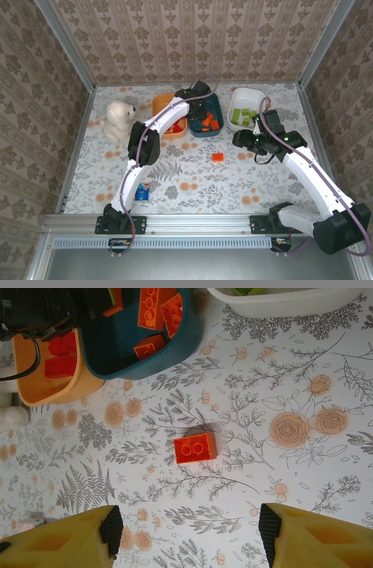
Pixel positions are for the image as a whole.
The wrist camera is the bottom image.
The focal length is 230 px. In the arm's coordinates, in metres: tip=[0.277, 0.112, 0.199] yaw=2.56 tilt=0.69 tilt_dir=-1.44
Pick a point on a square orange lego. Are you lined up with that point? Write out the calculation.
Square orange lego: at (195, 448)
Where the gripper would land if lowered vertically: (267, 467)
Offset right in the image ≈ -0.079 m
Offset up in the image ≈ 0.022 m
Image right, in the arm's axes = (cos(yaw), sin(yaw)) = (cos(2.56), sin(2.56)) = (-0.836, 0.549)
Image up, in the arm's axes = (-sin(yaw), cos(yaw)) = (-0.549, -0.836)
Move = offset right * image right + offset up * image up = -0.079 * (-0.836, 0.549) + 0.022 * (-0.549, -0.836) = (0.054, -0.062) m
Goal = tip + move = (0.277, 0.112) + (0.054, -0.062) = (0.331, 0.050) m
Length of the move = sqrt(0.054^2 + (-0.062)^2) = 0.082 m
Lined up (within 0.02 m)? 0.082 >= 0.02, so no
